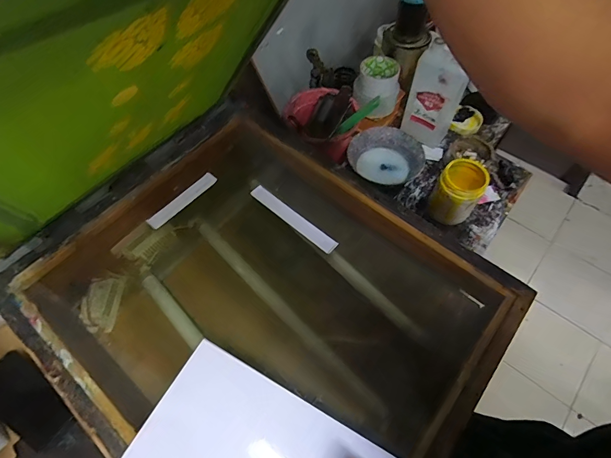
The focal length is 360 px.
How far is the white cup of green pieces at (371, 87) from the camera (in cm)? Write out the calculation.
Edge pixels: (376, 55), (376, 118)
Real size ≈ 14.1 cm
Size in the image = 118 - 55 = 63 px
Depth = focal length × real size / size in the image = 360 × 14.1 / 63 = 80.6 cm
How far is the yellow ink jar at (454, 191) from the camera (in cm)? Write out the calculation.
Edge pixels: (477, 161), (436, 221)
Real size ≈ 14.1 cm
Size in the image = √((477 - 436)² + (221 - 161)²) = 73 px
Depth = focal length × real size / size in the image = 360 × 14.1 / 73 = 69.5 cm
